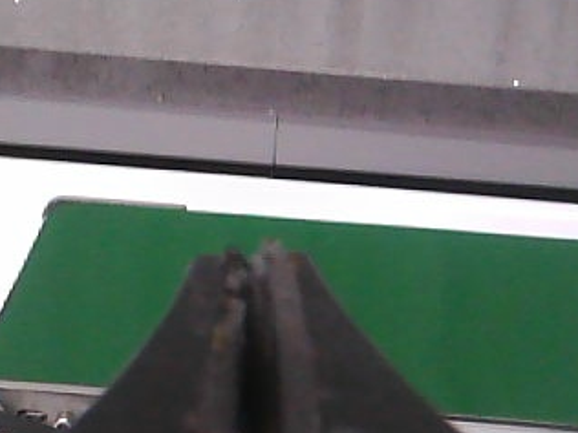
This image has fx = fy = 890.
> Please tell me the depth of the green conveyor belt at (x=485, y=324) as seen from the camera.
44.5 centimetres
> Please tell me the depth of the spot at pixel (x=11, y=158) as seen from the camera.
68.9 centimetres
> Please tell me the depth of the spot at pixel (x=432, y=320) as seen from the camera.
44.5 centimetres
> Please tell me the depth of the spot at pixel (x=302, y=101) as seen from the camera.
66.7 centimetres
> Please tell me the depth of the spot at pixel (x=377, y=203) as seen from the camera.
67.6 centimetres
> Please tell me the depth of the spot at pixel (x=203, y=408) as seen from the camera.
8.0 centimetres
